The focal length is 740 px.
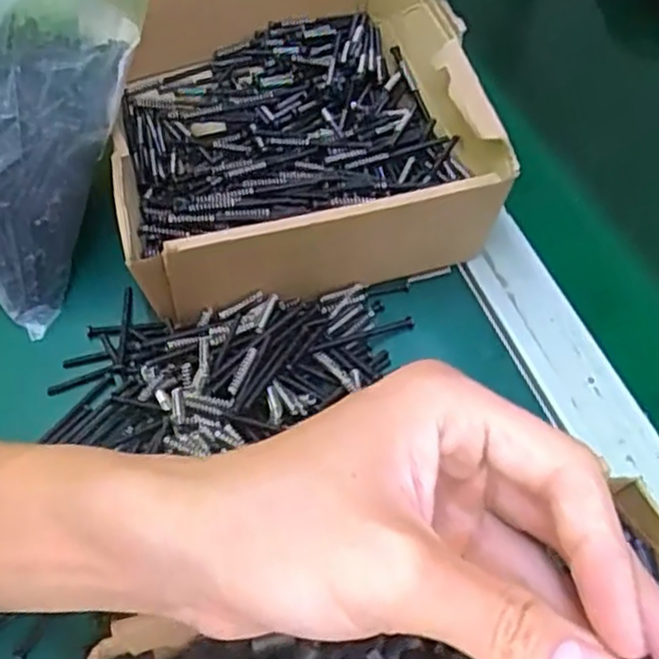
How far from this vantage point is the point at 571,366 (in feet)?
1.270

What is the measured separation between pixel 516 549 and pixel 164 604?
101 mm

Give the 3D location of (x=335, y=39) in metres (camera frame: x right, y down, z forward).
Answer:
(0.003, -0.184, 0.467)

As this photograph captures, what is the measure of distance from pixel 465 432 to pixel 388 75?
320 mm

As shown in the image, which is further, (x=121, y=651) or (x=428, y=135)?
(x=428, y=135)

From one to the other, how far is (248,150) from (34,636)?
274 millimetres

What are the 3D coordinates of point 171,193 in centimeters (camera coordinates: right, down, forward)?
(-8.7, -7.5, 40.2)

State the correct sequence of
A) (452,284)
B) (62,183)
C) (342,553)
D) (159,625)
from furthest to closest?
(452,284), (62,183), (159,625), (342,553)

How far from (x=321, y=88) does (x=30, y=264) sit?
7.98 inches

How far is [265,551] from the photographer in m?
0.175

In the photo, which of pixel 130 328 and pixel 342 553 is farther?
pixel 130 328

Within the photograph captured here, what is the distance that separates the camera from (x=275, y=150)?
0.419m

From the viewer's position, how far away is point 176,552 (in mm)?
187

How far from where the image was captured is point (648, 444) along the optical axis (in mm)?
369

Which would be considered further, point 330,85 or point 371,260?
point 330,85

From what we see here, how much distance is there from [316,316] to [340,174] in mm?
83

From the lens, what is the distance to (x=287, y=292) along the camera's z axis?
380mm

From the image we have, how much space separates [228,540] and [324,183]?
0.257 m

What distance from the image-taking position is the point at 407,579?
166 mm

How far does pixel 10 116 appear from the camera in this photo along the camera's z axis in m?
0.331

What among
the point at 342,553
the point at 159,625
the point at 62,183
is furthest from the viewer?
the point at 62,183

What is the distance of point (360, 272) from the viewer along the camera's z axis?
38.5cm

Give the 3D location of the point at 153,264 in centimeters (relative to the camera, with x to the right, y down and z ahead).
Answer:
(-8.0, -3.0, 33.2)
